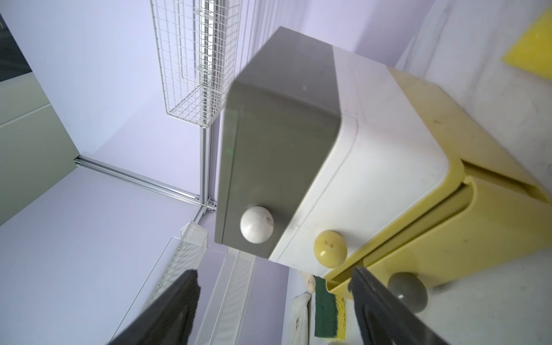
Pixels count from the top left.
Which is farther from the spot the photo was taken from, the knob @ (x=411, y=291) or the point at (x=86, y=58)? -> The point at (x=86, y=58)
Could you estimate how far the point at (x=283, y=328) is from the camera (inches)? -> About 22.7 in
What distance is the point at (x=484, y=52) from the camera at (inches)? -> About 7.9 in
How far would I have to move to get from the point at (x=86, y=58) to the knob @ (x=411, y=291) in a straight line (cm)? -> About 83.6 cm
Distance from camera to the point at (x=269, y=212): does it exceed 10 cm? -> Yep
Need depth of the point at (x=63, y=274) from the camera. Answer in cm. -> About 56.4 cm
